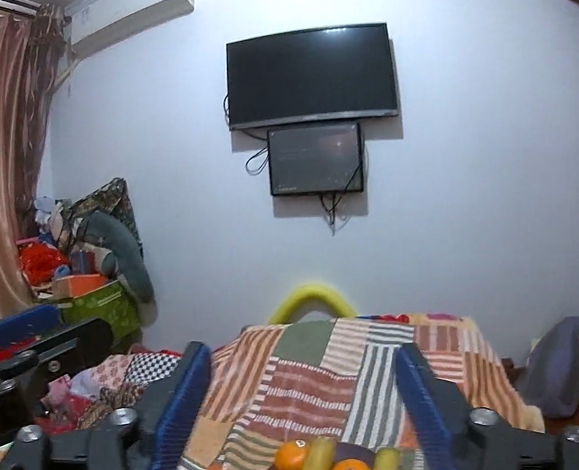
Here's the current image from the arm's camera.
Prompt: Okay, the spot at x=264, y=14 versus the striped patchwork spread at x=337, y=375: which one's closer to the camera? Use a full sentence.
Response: Of the spot at x=264, y=14 and the striped patchwork spread at x=337, y=375, the one in front from the camera's view is the striped patchwork spread at x=337, y=375.

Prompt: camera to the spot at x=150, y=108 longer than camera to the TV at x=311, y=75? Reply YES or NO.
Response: YES

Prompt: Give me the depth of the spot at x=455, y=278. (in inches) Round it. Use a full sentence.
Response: Along the camera's viewing axis, the spot at x=455, y=278 is 54 in out.

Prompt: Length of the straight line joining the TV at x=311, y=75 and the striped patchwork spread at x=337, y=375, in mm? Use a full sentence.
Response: Measured in 3D, the distance from the TV at x=311, y=75 to the striped patchwork spread at x=337, y=375 is 1179 mm.

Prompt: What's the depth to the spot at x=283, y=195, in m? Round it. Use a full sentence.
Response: The distance between the lens and the spot at x=283, y=195 is 1.43 m.

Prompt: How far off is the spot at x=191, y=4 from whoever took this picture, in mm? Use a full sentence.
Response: The camera sees the spot at x=191, y=4 at a depth of 1442 mm.

